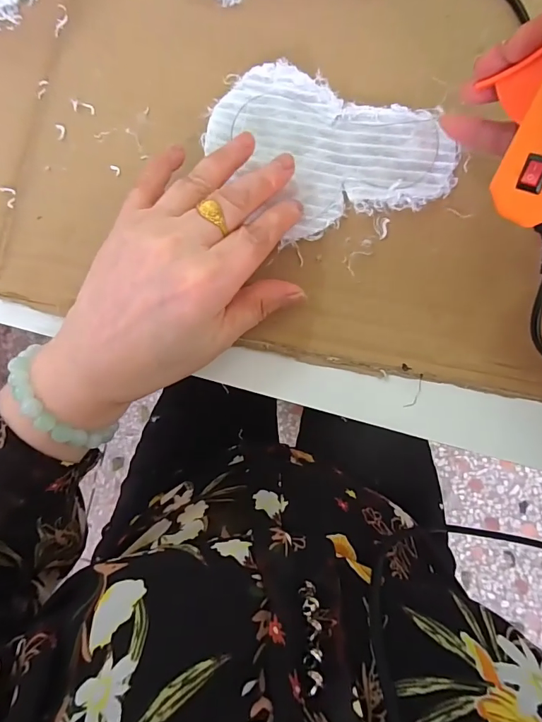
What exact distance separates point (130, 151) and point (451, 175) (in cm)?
19.5

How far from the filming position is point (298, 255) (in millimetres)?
246

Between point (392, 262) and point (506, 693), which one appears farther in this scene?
point (392, 262)

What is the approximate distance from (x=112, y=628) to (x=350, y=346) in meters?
0.173

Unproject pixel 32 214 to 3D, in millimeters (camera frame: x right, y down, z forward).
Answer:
(-153, -94, 269)

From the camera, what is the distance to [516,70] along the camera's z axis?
17.7 cm

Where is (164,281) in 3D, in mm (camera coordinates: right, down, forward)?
(-48, -37, 191)

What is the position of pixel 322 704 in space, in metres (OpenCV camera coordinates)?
(0.021, 0.139, 0.181)

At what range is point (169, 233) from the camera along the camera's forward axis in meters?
0.195

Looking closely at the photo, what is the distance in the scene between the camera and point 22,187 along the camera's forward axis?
27.1cm

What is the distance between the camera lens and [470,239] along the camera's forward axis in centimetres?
23.6

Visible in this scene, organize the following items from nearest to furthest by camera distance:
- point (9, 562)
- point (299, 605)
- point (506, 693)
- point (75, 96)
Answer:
point (506, 693), point (299, 605), point (9, 562), point (75, 96)

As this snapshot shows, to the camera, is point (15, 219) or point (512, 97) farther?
point (15, 219)

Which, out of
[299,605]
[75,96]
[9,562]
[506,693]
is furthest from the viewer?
[75,96]

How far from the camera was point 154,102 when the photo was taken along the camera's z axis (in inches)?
10.32

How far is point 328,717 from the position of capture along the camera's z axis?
0.178m

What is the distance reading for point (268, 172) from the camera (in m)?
0.219

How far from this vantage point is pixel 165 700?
0.157 metres

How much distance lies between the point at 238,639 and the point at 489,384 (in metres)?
0.178

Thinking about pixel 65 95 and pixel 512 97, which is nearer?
pixel 512 97

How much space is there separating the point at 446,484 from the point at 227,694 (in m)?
0.929

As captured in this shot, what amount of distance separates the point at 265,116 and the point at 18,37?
0.184m

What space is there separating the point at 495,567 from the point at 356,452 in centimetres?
74.8
